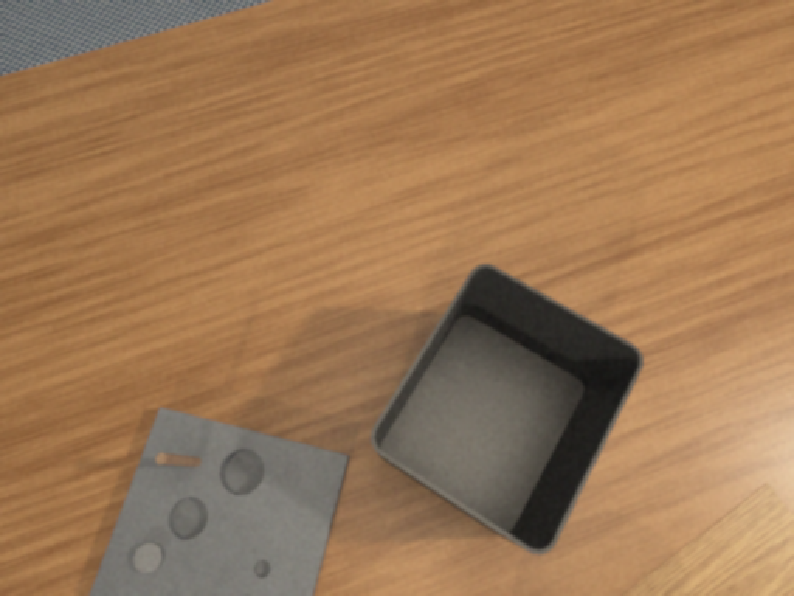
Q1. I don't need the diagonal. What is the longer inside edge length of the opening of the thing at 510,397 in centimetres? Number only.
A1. 11.2

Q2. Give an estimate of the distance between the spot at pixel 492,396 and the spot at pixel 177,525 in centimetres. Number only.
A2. 21.4

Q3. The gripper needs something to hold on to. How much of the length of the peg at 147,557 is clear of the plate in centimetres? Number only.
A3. 0.6

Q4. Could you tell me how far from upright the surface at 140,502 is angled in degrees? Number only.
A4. 90

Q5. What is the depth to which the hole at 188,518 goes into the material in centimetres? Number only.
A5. 0.7

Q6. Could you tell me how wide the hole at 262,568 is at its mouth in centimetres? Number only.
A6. 1.0

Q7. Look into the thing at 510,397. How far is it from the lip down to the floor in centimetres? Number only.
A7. 9.2

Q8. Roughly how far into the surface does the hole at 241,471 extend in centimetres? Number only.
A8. 1.3

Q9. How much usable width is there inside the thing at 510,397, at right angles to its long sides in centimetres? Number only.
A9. 9.7

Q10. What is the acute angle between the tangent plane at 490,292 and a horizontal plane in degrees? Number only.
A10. 90

